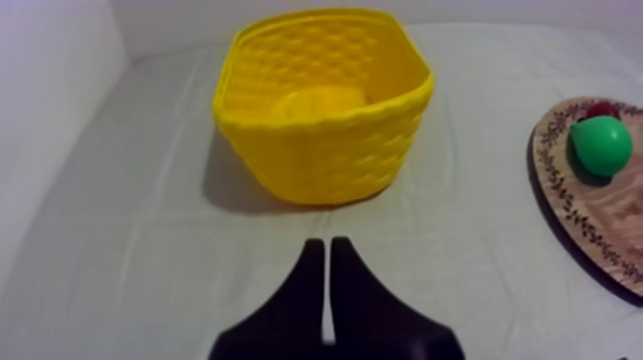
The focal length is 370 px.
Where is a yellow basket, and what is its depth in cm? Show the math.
Position in the image: (325, 153)
Edges: (212, 107), (426, 107)
Size in the image = 426 − 212 = 214 px
Real size ≈ 18.0 cm
Distance from the camera = focal length × real size / size in the image = 370 × 18.0 / 214 = 31.1 cm
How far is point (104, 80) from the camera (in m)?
0.62
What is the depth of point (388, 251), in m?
0.33
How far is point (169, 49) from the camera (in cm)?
69.6
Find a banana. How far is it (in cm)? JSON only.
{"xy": [321, 100], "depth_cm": 48.2}
